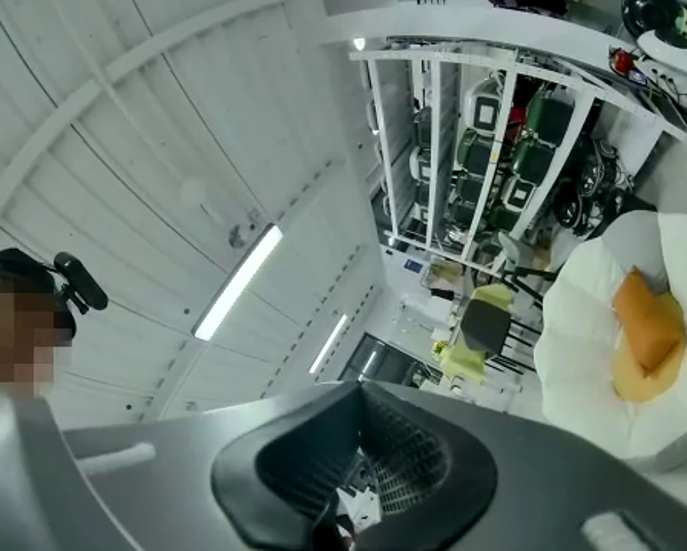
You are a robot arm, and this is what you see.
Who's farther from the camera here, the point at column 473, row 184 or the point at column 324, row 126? point at column 324, row 126
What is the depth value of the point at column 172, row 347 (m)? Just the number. 1.92
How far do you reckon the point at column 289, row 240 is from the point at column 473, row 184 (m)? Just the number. 2.09
